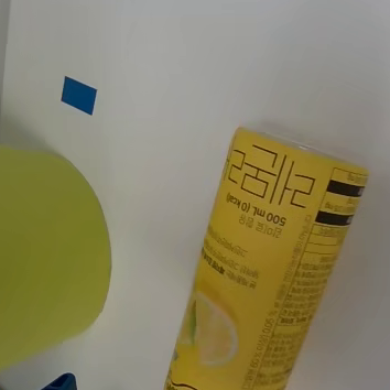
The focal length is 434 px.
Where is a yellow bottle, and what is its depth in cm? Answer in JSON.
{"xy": [263, 300], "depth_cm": 18.9}
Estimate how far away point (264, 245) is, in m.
0.18
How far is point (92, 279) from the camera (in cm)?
31.5
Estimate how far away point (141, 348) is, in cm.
32.2
